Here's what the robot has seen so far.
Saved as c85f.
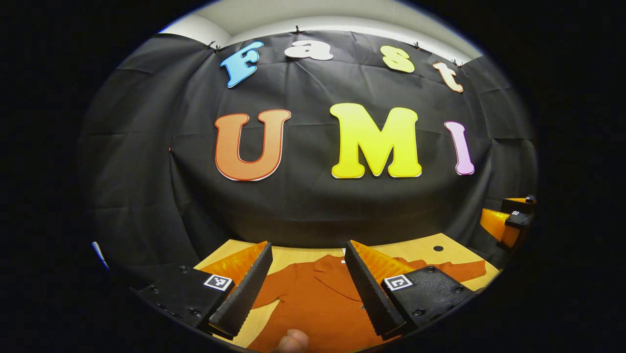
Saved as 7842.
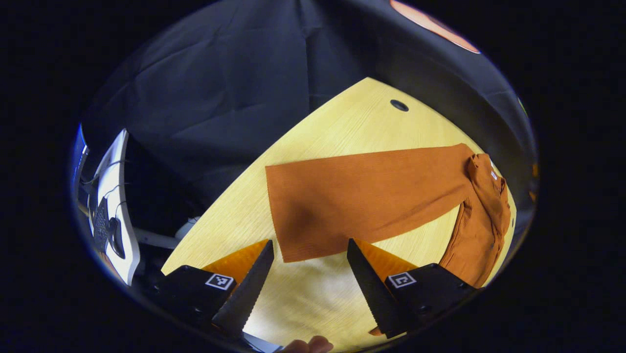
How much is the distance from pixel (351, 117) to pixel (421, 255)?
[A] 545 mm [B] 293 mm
[B]
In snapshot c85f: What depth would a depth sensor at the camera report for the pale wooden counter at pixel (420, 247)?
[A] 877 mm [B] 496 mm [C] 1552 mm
[B]
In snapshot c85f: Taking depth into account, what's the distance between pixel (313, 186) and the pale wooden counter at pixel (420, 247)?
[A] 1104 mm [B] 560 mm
[B]
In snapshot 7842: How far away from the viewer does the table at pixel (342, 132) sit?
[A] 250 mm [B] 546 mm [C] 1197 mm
[A]
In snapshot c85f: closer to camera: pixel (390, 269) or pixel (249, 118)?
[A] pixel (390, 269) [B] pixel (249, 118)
[A]
